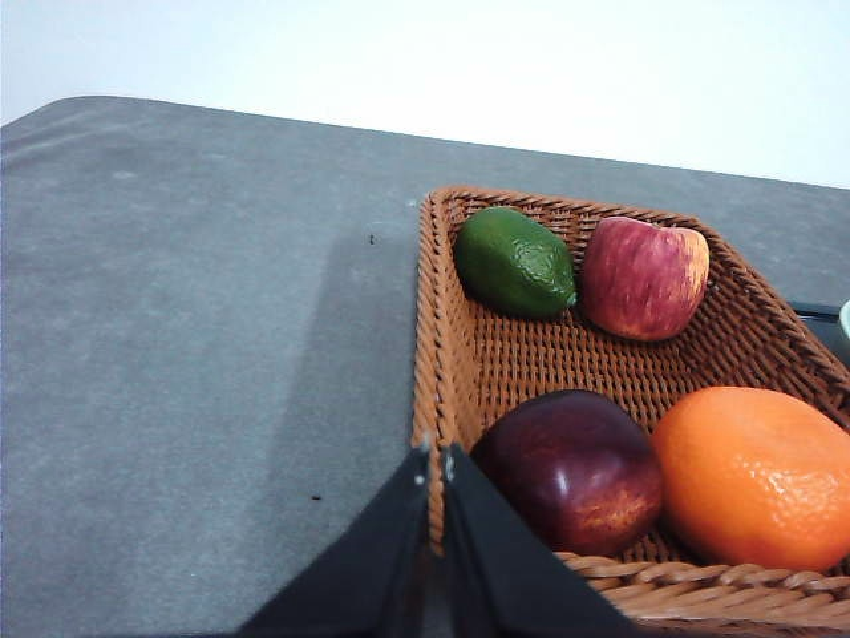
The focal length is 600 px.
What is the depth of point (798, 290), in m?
0.497
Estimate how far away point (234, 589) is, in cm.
21.8
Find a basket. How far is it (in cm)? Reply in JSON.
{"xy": [482, 362], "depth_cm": 33.5}
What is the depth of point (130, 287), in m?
0.368
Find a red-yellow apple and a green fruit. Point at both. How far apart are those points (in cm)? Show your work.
Red-yellow apple: at (644, 271), depth ≈ 33.2 cm
Green fruit: at (511, 262), depth ≈ 35.0 cm
Offset across the image ≈ 7.1 cm
Depth offset = 35.0 − 33.2 = 1.8 cm
Total distance = √(offset across the image² + depth offset²) = √(7.1² + 1.8²) = 7.3 cm
